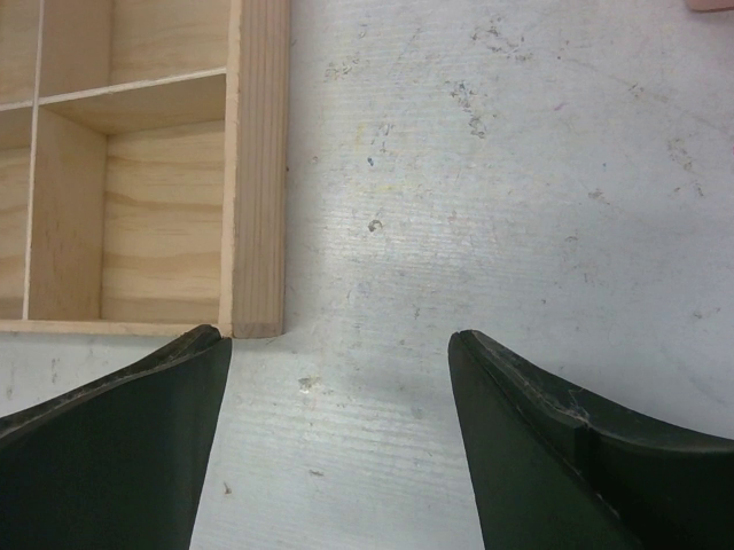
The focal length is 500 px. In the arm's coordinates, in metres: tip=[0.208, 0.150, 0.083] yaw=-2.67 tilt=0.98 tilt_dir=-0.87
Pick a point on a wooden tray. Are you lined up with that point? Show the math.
Wooden tray: at (75, 157)
Going straight down, the gripper lands at: (398, 326)
Gap right in the picture ~ -0.167 m
Gap up in the picture ~ 0.089 m
Picture right, in the arm's axes = (cos(yaw), sin(yaw)) = (cos(-2.67), sin(-2.67)) = (-0.891, -0.454)
Picture up, in the arm's axes = (-sin(yaw), cos(yaw)) = (0.454, -0.891)
Move = gap right * picture right + gap up * picture up = -0.167 * (-0.891, -0.454) + 0.089 * (0.454, -0.891) = (0.189, -0.003) m
Goal = tip + move = (0.208, 0.150) + (0.189, -0.003) = (0.397, 0.147) m
Distance to move = sqrt(0.189**2 + (-0.003)**2) = 0.189 m
Lined up (within 0.02 m)? 0.189 >= 0.02, so no
